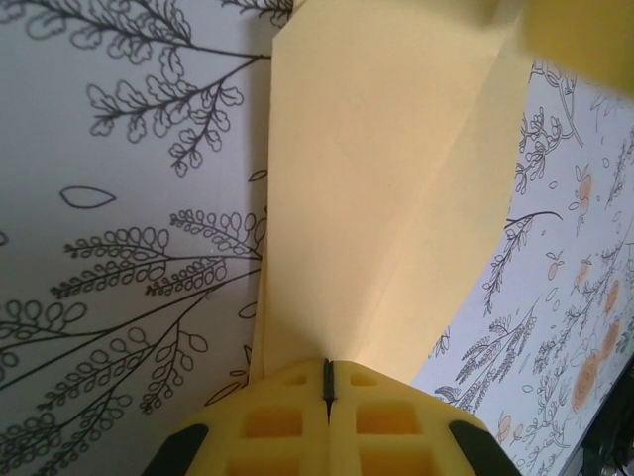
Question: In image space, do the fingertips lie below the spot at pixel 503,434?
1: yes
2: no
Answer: 2

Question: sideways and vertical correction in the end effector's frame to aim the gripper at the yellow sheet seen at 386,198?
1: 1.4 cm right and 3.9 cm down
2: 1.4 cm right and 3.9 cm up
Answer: 2

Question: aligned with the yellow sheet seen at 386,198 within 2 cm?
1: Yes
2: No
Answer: 2

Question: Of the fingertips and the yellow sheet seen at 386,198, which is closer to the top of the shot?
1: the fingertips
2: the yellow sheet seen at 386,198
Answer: 2

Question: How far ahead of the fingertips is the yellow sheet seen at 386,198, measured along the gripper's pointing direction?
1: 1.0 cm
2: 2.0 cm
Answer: 2

